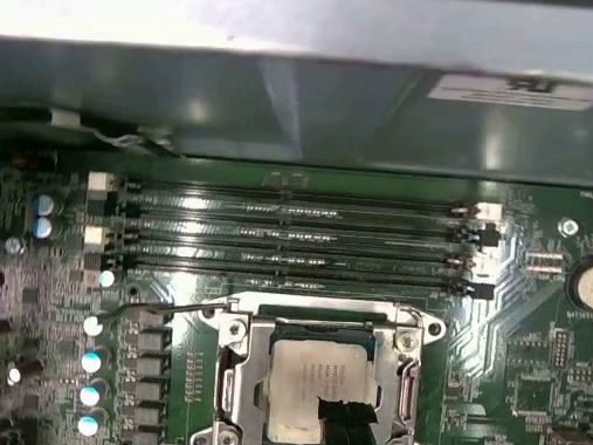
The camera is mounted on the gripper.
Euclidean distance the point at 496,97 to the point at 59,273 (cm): 18.3
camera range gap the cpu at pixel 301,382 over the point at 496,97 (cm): 9.9
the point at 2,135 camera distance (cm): 17.1
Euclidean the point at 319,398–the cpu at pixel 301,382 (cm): 1.0
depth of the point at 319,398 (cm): 18.2
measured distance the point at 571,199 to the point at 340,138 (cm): 11.5
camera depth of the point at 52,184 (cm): 19.8
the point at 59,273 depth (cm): 19.8
